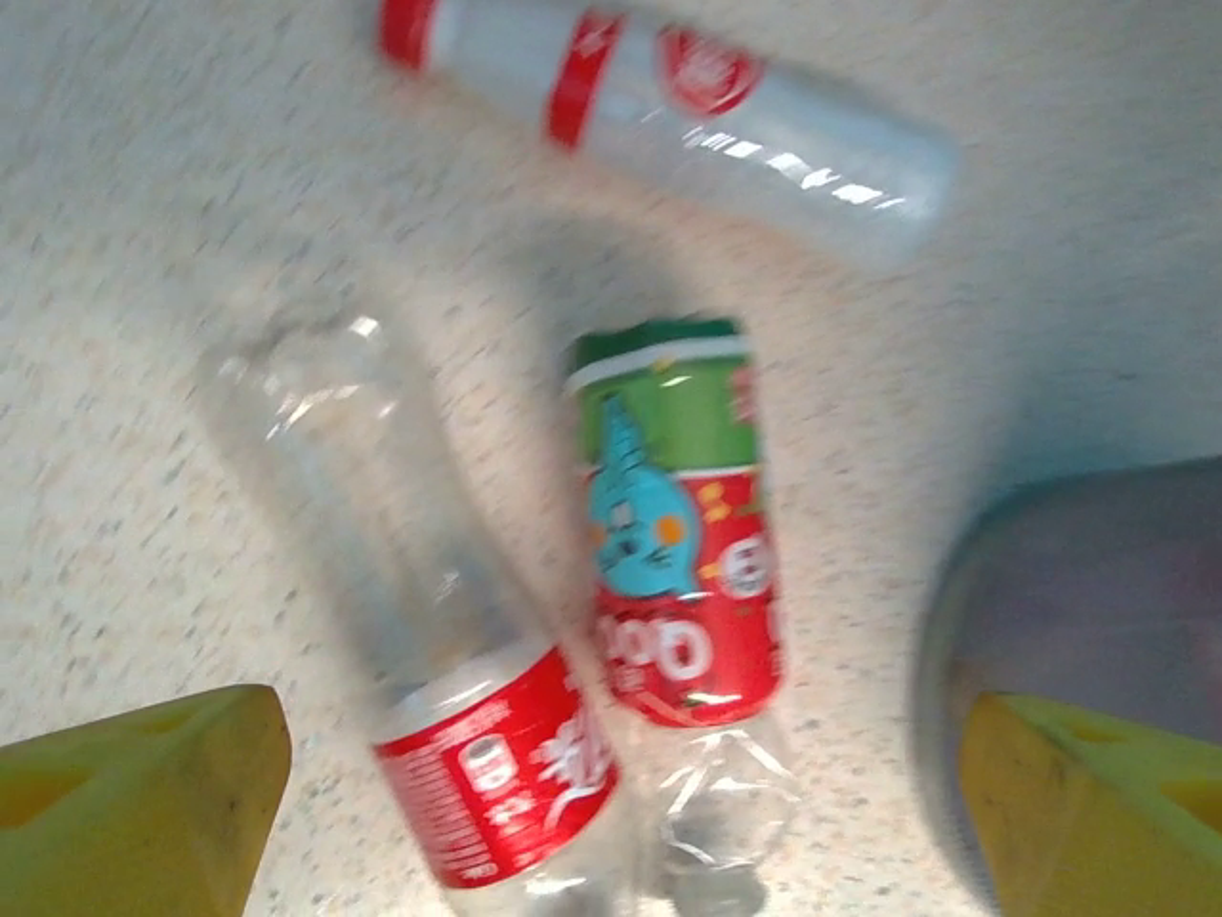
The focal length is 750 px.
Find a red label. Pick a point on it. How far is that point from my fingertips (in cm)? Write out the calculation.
Where the fingertips would meet: pixel (620, 730), depth: about 9.3 cm
Red label: pixel (493, 784), depth: about 19.3 cm
Ahead = object depth - fingertip depth = 19.3 - 9.3 = 10.0 cm
Right of the fingertips: about -3.2 cm
Down from the fingertips: about 5.1 cm
Distance = sqrt(ahead^2 + right^2 + down^2) = sqrt(10.0^2 + (-3.2)^2 + 5.1^2) = 11.7 cm
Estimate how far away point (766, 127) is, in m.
0.252
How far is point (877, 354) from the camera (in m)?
0.320
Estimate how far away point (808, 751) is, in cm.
28.9
